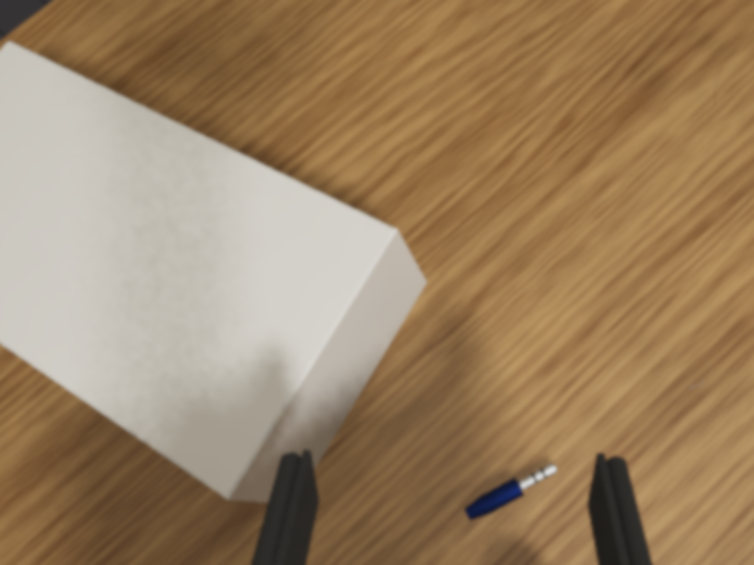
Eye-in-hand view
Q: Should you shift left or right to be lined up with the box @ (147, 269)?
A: left
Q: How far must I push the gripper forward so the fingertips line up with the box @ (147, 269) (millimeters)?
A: 86 millimeters
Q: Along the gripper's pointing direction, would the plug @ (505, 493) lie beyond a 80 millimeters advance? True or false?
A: false
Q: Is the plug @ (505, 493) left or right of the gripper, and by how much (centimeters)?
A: 1.7 centimeters right
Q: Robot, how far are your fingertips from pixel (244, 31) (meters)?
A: 0.256 meters
